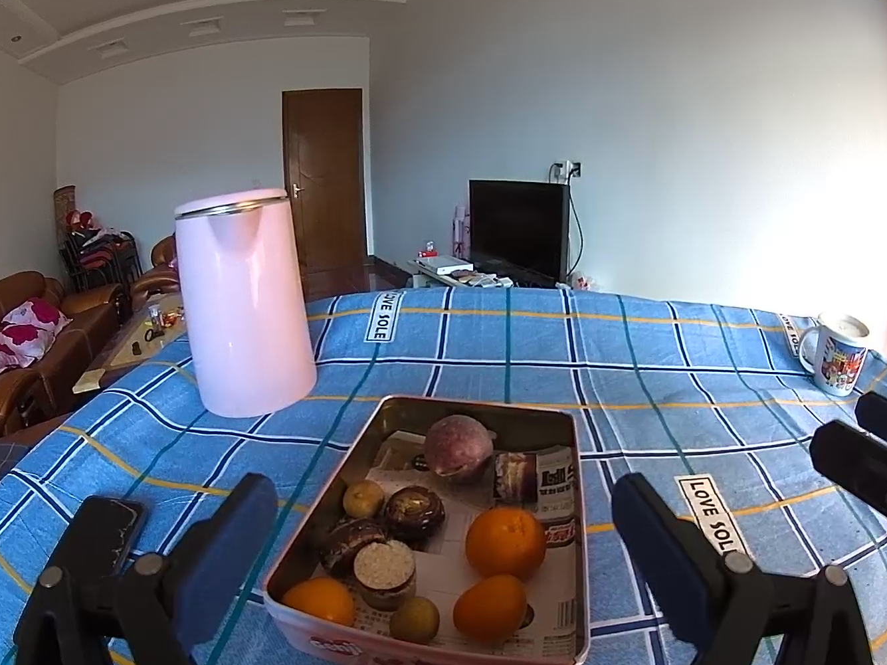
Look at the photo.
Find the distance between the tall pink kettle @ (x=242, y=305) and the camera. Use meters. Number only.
0.338

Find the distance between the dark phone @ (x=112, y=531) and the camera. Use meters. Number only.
0.202

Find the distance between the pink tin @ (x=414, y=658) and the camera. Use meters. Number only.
0.136

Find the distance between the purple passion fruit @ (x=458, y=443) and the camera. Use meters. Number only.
0.268

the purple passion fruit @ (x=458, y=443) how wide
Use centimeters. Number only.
4.8

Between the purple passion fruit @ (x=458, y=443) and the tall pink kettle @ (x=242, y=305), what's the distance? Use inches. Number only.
9.1

